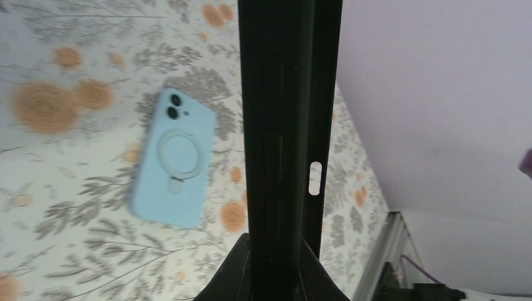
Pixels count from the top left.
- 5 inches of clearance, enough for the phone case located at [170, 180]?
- yes
